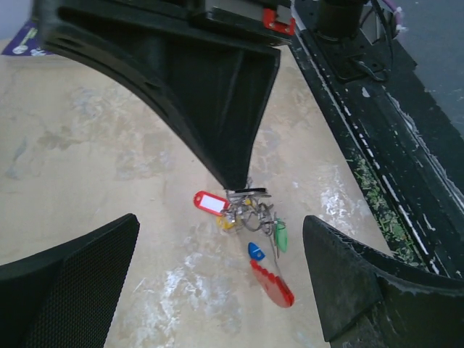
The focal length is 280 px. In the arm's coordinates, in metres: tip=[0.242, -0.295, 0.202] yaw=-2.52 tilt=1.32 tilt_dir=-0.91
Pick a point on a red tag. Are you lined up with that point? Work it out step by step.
Red tag: at (212, 203)
Spot straight below the gripper: (253, 275)
Offset right in the picture: about -0.046 m
Offset up in the picture: about 0.086 m
Picture right, in the arm's axes = (cos(yaw), sin(yaw)) = (cos(-2.52), sin(-2.52)) = (-0.813, -0.582)
Picture up, in the arm's axes = (-sin(yaw), cos(yaw)) = (0.582, -0.813)
Move = offset right * picture right + offset up * picture up = -0.046 * (-0.813, -0.582) + 0.086 * (0.582, -0.813) = (0.087, -0.043) m
New position = tip + move = (0.242, -0.295) + (0.087, -0.043) = (0.329, -0.338) m
Length of the move = sqrt(0.087^2 + (-0.043)^2) = 0.097 m
Lined up (within 0.02 m)? 0.097 >= 0.02, so no
